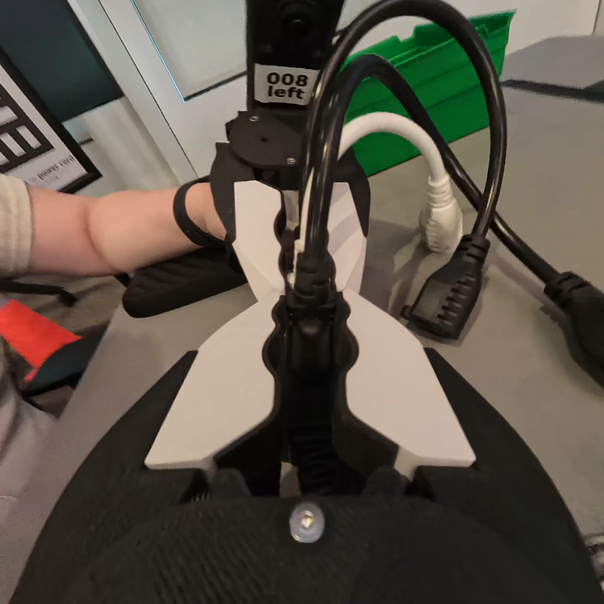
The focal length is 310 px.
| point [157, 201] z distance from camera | 0.335 m. |
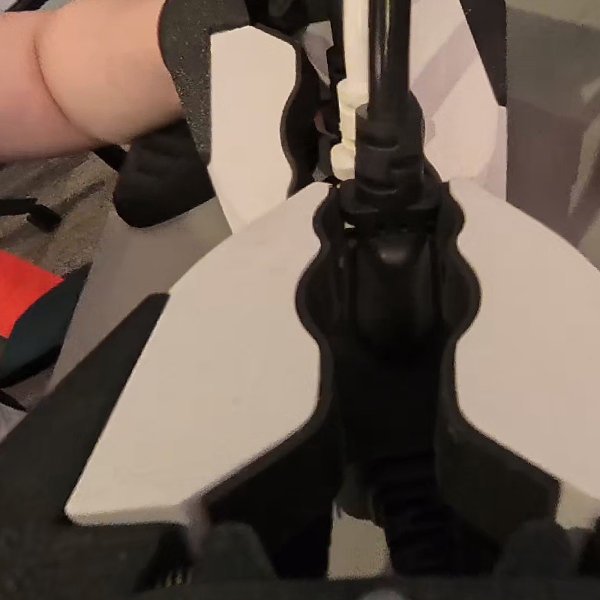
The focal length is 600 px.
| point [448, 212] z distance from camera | 0.110 m. |
